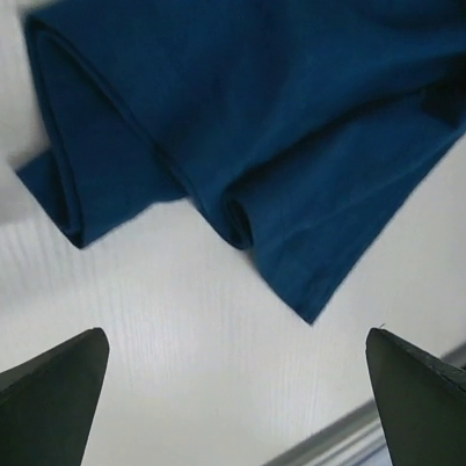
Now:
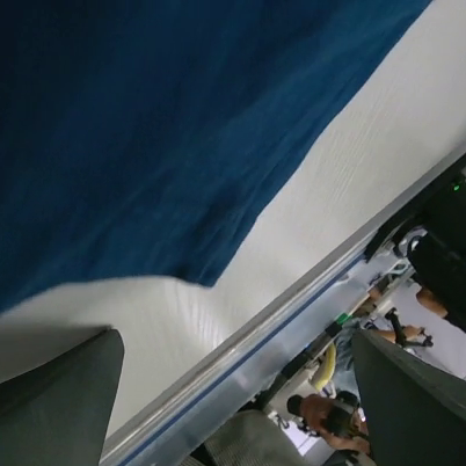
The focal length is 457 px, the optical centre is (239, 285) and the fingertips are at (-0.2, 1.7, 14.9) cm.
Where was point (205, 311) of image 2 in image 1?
[291, 379]
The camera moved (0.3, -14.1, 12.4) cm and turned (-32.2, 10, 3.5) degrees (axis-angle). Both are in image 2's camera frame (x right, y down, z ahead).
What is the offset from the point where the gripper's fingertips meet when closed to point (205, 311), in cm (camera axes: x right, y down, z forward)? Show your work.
In image 1: (291, 379)
Lens distortion: small
Corrected for the turn = (291, 379) rotated by (32.2, -10, -3.5) degrees = (207, 112)
Parallax in y = 112 - 311 = -199 px
Pixels from centre = 112 - 285 = -173 px
Depth = (focal length · move down - pixels from centre · move ahead) / parallax = (457 · (-14.1) - (-173) · 12.4) / (-199) = (-6443.7 - (-2145.2)) / (-199) = -4298.5 / (-199) = 21.6 cm
Right of the camera = (x - centre x) · depth / focal length = (205 - 239) · 21.6 / 457 = -1.6 cm
Down from the camera = (y - centre y) · depth / focal length = (311 - 285) · 21.6 / 457 = 1.2 cm
Offset = (right, down, depth) - fingertips = (-1.6, 1.2, 21.6) - (-0.2, 1.7, 14.9) = (-1.4, -0.5, 6.7) cm
Would closing now pinch that exact spot? no
